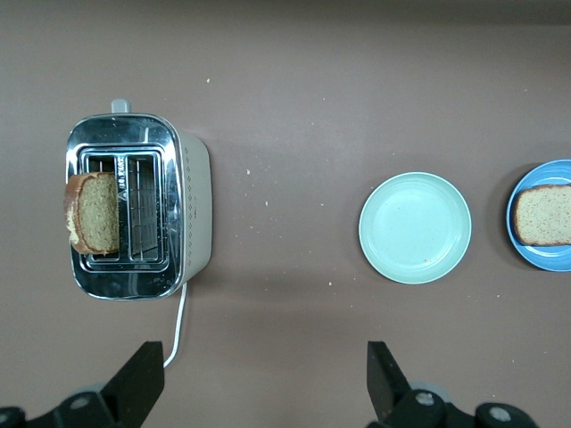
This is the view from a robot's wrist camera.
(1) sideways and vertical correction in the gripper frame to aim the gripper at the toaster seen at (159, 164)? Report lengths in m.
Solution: 0.157 m to the left / 0.106 m up
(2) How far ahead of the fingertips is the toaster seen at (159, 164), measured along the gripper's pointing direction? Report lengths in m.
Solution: 0.292 m
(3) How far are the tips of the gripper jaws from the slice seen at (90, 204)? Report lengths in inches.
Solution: 14.1 in
